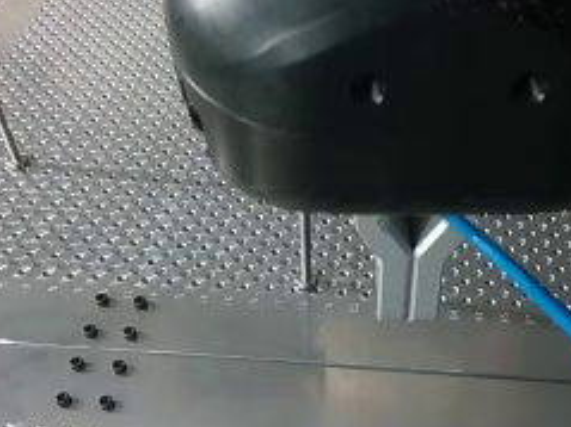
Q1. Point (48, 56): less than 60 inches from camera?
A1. yes

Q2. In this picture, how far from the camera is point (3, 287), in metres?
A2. 0.602 metres

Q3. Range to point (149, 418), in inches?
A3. 20.1 inches

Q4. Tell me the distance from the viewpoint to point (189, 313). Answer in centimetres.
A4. 57.4 centimetres

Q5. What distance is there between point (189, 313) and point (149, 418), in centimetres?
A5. 9.3 centimetres

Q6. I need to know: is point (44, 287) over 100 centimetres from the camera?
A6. no

